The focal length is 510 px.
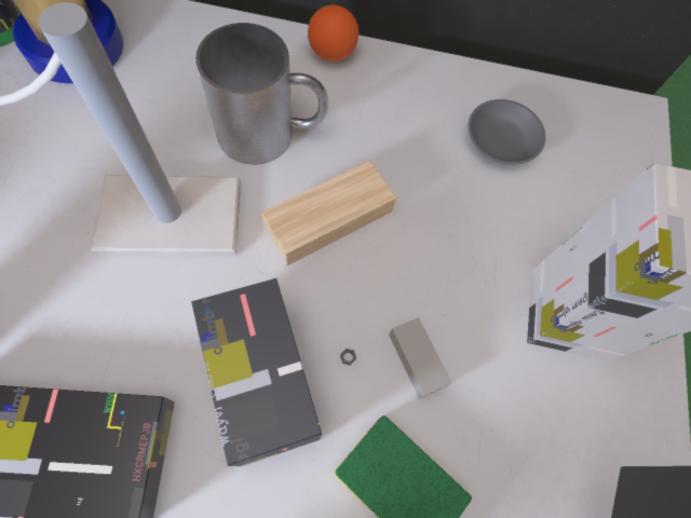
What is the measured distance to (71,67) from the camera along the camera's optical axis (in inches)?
11.42

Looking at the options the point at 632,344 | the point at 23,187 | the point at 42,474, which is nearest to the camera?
the point at 42,474

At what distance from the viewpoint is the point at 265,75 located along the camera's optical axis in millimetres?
506

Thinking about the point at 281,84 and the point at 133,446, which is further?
the point at 281,84

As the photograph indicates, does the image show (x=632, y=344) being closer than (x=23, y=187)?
Yes

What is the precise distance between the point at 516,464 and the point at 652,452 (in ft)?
0.40

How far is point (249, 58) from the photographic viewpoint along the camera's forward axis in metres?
0.49

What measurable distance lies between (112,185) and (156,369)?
7.21 inches

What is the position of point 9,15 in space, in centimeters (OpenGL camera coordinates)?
(-36.1, 26.1, -54.3)

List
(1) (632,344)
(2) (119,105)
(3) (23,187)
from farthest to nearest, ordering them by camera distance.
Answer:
(3) (23,187), (1) (632,344), (2) (119,105)

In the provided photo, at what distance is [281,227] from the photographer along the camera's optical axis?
1.521 feet

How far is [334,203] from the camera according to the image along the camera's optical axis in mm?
477

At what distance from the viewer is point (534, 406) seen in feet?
1.46

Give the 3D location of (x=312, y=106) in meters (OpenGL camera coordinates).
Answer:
(-0.036, 0.168, -0.555)

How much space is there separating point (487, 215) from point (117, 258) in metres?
0.36

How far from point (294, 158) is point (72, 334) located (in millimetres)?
266

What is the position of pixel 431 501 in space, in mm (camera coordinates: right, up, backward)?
(66, -186, -387)

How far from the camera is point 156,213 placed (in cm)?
45.6

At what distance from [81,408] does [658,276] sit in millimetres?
409

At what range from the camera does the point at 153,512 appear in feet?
1.28

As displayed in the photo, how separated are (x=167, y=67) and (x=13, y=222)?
0.23m

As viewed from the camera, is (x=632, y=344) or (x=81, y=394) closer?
(x=81, y=394)

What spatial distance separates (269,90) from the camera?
430 mm
